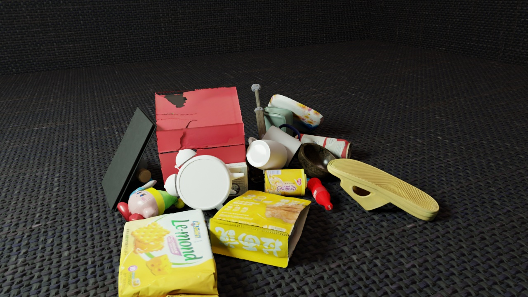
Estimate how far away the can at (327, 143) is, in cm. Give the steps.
Endpoints: (300, 141), (350, 148)
True size ≈ 15.2 cm
Size in the image = √((350 - 300)² + (148 - 141)²) = 50 px
Focal length ≈ 380 px
Depth = focal length × true size / size in the image = 380 × 15.2 / 50 = 115.5 cm
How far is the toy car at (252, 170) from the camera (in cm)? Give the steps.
Endpoints: (247, 148), (251, 181)
True size ≈ 9.1 cm
Size in the image = √((251 - 247)² + (181 - 148)²) = 33 px
Depth = focal length × true size / size in the image = 380 × 9.1 / 33 = 104.8 cm
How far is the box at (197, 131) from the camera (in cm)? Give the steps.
Endpoints: (234, 86), (234, 190)
True size ≈ 26.0 cm
Size in the image = 190 - 86 = 104 px
Depth = focal length × true size / size in the image = 380 × 26.0 / 104 = 95.0 cm
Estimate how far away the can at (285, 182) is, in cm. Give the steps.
Endpoints: (264, 182), (307, 182)
True size ≈ 10.6 cm
Size in the image = 307 - 264 = 43 px
Depth = focal length × true size / size in the image = 380 × 10.6 / 43 = 93.7 cm
